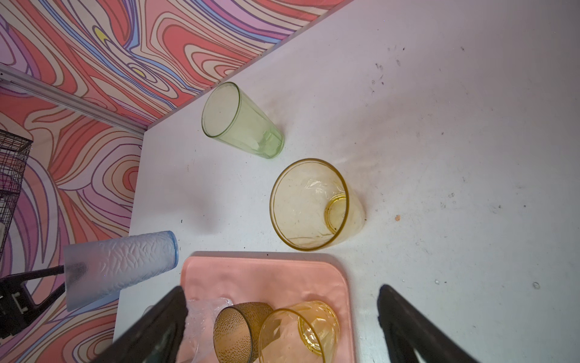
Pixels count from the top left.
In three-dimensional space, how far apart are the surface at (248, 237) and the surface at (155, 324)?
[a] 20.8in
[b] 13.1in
b
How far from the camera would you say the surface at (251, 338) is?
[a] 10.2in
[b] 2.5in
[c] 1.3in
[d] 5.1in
a
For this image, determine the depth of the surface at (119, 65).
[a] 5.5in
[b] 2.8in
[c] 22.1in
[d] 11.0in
c
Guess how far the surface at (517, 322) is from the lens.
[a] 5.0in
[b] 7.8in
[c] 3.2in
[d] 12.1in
b
